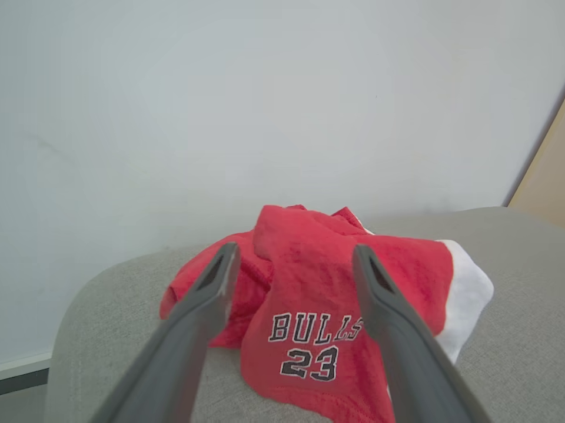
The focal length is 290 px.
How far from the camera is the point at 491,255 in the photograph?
402 millimetres

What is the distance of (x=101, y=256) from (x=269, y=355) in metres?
0.420

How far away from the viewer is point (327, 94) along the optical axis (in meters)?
0.504

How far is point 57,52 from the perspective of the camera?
33.9 cm

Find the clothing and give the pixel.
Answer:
[324,306]

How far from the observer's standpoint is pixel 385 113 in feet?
1.886

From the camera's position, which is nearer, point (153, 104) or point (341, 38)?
point (153, 104)

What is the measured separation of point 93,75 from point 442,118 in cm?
66.7

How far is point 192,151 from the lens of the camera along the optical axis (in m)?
0.456

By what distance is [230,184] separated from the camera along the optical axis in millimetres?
509

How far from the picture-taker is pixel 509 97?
28.08 inches

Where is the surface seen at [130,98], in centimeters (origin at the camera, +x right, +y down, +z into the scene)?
(-19.9, -14.7, 39.0)

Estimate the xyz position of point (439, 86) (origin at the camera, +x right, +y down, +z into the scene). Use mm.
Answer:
(332, -268, 600)

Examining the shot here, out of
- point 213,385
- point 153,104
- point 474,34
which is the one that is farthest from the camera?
point 474,34

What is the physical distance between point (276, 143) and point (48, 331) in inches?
20.18

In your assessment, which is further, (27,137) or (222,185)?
(222,185)

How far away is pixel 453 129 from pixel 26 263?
887mm

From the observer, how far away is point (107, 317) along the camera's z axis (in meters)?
0.271
